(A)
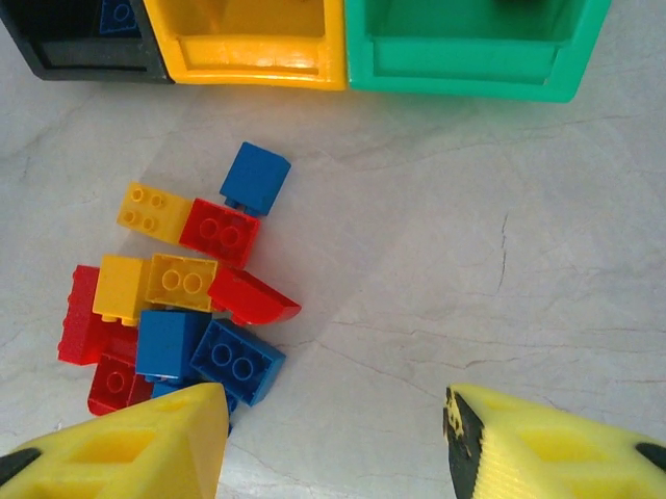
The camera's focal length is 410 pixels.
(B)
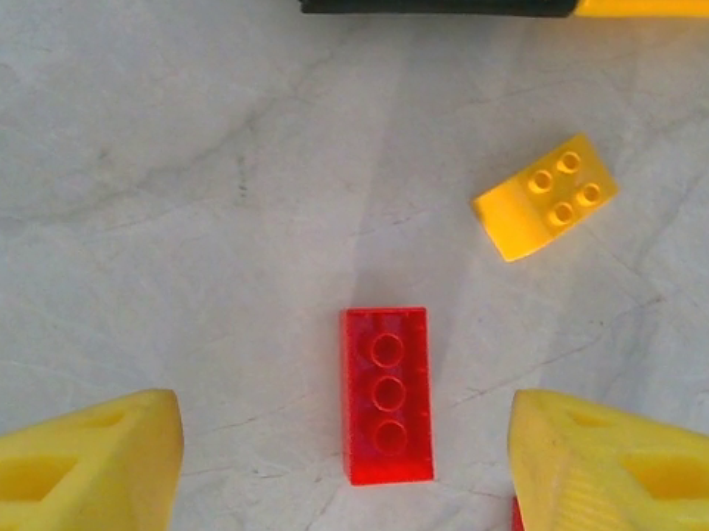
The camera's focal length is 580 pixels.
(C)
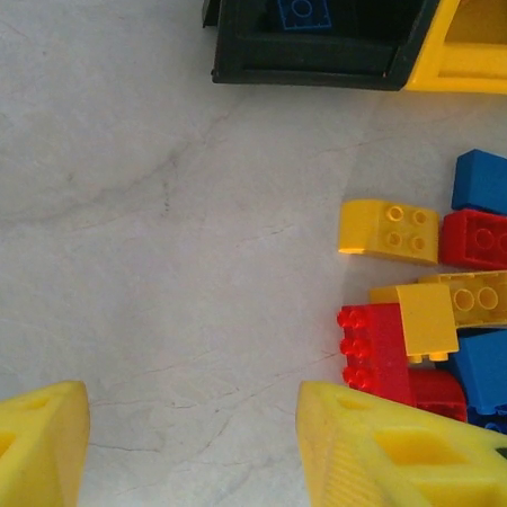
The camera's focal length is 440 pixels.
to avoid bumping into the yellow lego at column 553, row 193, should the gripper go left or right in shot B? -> Left.
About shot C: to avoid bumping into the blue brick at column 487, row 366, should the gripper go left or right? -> Left.
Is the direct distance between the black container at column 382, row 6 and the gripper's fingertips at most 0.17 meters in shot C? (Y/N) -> N.
